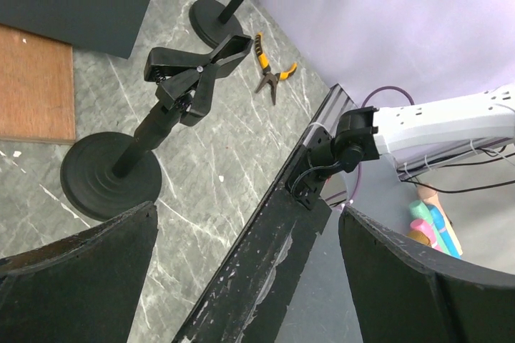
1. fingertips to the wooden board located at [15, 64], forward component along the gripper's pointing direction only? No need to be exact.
213 mm
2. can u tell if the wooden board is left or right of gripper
left
